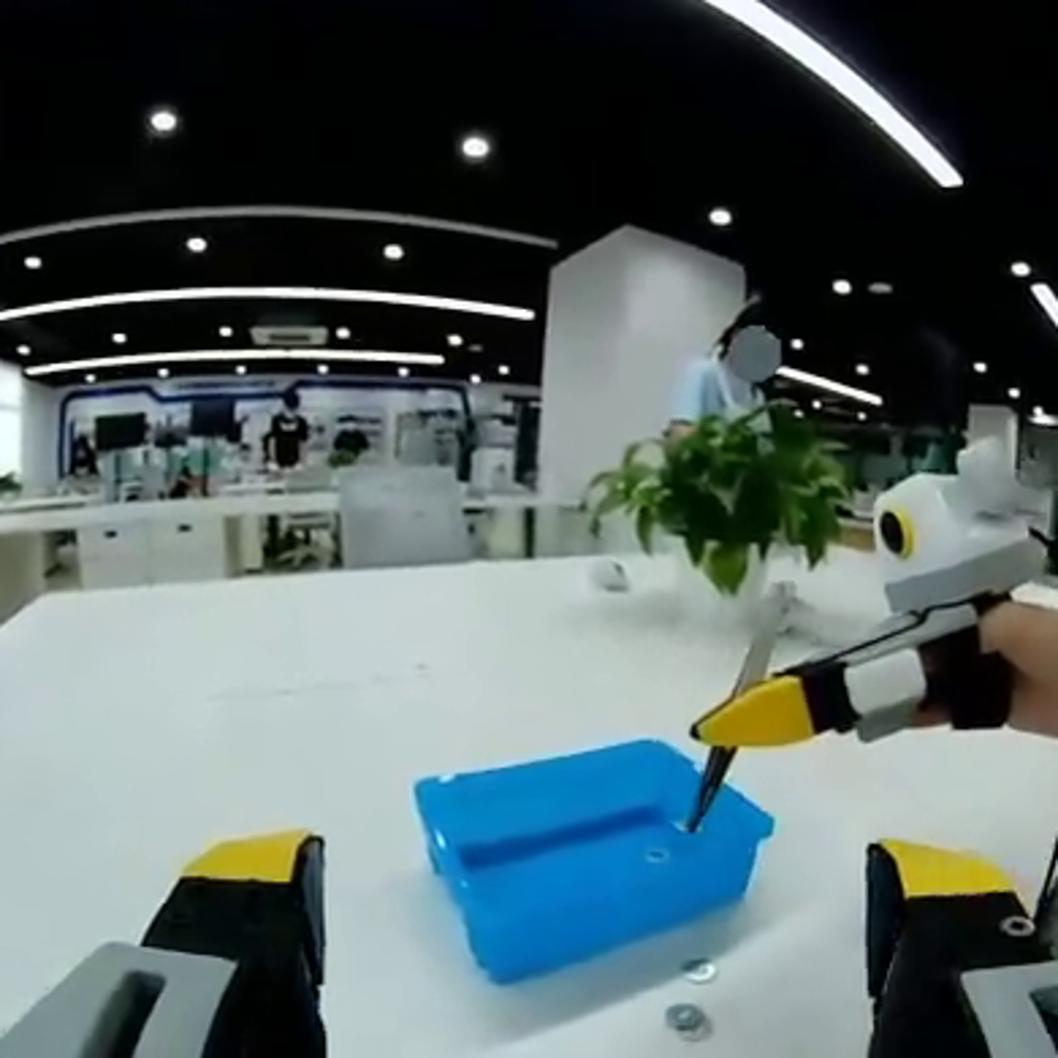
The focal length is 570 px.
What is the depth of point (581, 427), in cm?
336.4
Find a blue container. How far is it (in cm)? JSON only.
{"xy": [565, 858], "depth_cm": 31.0}
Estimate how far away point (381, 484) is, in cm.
172.4
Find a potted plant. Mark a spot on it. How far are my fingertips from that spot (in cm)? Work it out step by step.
Where the fingertips would meet: at (619, 835), depth ≈ 11.6 cm
Potted plant: at (741, 486), depth ≈ 73.3 cm
Ahead = object depth − fingertip depth = 73.3 − 11.6 = 61.7 cm
Right of the fingertips ≈ 17.8 cm
Down from the fingertips ≈ -16.4 cm
Total distance = √(ahead² + right² + down²) = √(61.7² + 17.8² + (-16.4)²) = 66.3 cm
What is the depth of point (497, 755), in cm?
43.7
